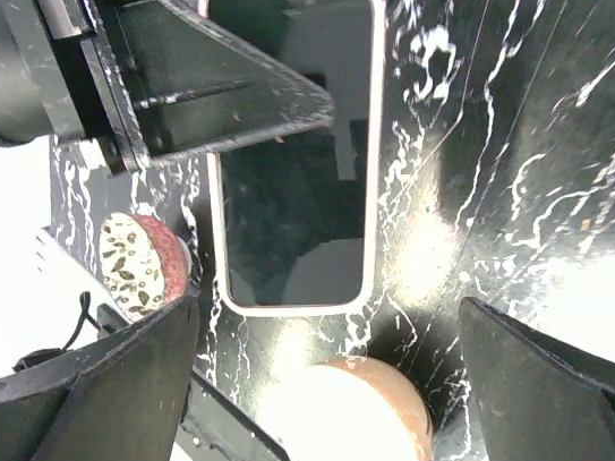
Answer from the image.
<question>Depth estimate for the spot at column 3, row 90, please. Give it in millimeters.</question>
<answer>168</answer>
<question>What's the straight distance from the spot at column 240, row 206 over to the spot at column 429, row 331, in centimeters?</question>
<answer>17.4</answer>
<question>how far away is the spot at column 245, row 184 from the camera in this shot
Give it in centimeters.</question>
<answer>20.5</answer>
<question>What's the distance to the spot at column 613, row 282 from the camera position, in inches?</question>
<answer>8.9</answer>
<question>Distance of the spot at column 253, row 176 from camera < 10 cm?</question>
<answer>No</answer>
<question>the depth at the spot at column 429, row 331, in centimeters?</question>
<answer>30.5</answer>
